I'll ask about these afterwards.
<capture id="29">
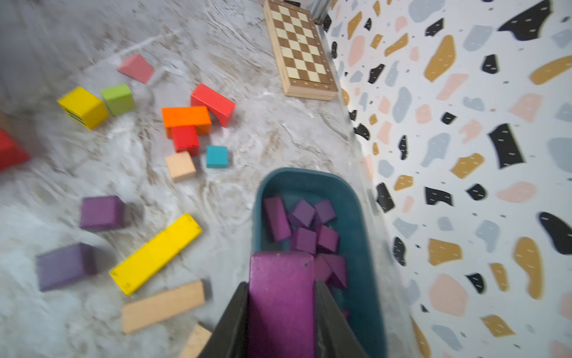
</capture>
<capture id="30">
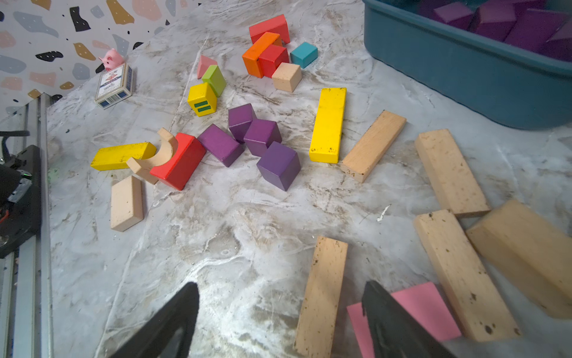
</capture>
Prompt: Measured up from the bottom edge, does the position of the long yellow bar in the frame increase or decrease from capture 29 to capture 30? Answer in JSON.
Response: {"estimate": "increase"}

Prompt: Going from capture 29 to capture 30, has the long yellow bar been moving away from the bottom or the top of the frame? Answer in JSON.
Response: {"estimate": "the bottom"}

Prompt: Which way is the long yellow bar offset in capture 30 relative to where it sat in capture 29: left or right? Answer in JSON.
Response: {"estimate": "right"}

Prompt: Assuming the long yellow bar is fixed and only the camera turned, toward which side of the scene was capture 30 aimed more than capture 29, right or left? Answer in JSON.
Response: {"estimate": "left"}

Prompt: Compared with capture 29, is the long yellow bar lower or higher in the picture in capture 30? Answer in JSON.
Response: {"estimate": "higher"}

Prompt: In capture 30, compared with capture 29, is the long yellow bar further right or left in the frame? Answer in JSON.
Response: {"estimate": "right"}

